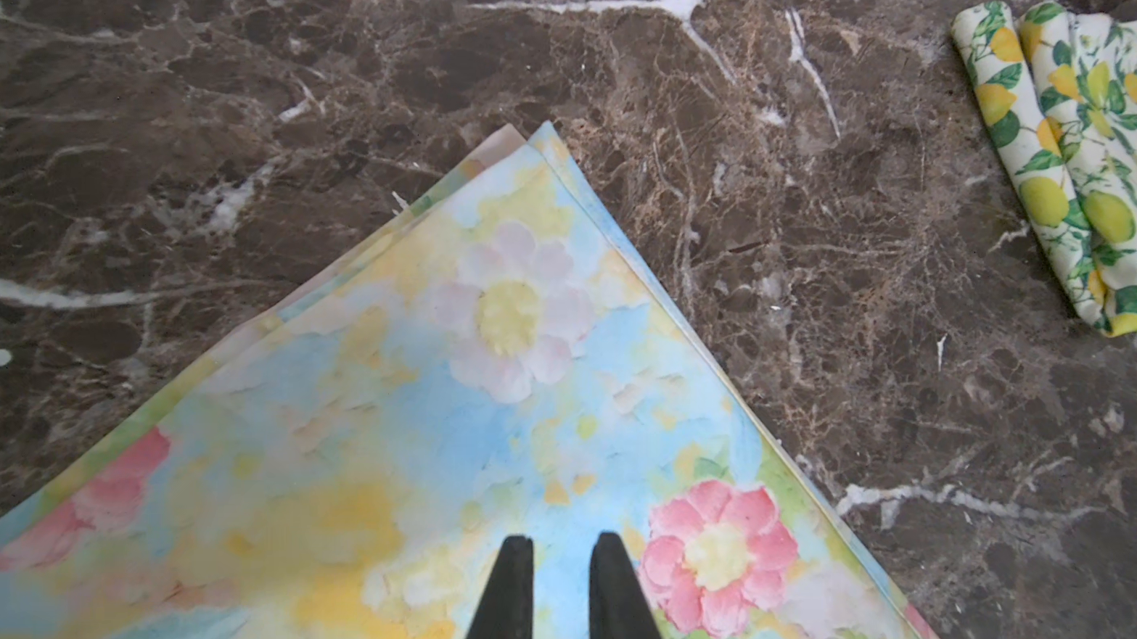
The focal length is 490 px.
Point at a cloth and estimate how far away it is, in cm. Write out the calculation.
Position in the image: (1119, 120)
Edge pixels: (1107, 16), (1107, 334)
Span in pixels = 334 - 16 = 318 px
Actual span: about 17.1 cm
Distance = focal length * actual span / span in pixels = 490 * 17.1 / 318 = 26.3 cm
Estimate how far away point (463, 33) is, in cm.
19.9
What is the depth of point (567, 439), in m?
0.170
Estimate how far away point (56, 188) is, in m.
0.148
